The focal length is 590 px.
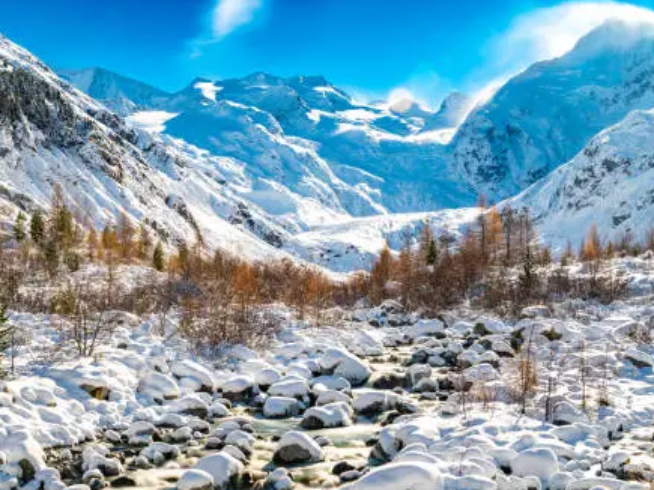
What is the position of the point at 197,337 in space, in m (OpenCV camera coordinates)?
(-5.70, 4.06, 25.66)

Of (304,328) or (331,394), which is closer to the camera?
(331,394)

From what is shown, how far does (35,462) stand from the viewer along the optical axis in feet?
37.3

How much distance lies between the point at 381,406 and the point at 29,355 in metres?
11.8

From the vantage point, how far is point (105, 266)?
5600 centimetres

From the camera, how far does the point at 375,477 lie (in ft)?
32.7

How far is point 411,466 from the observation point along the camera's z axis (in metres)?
10.1

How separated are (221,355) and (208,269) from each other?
968 inches

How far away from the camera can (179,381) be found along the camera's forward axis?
64.8 ft

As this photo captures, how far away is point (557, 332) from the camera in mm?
25274

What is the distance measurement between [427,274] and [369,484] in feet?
154

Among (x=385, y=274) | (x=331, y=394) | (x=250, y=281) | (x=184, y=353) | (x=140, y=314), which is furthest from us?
(x=385, y=274)

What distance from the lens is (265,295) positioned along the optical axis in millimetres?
47735

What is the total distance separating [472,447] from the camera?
1247 cm

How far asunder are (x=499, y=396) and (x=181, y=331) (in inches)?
580

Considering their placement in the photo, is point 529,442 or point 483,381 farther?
point 483,381

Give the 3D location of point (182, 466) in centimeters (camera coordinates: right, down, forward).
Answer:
(-315, 481, 1278)

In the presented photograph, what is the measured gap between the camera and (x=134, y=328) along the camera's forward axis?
2696 centimetres

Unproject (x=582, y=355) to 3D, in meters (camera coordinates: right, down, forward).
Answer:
(8.52, 3.69, 20.48)

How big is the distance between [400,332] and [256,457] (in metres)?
23.8

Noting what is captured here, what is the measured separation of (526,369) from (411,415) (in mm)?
3528

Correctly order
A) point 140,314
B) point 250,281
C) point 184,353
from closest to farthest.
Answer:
point 184,353
point 140,314
point 250,281

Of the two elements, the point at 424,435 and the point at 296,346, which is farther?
the point at 296,346
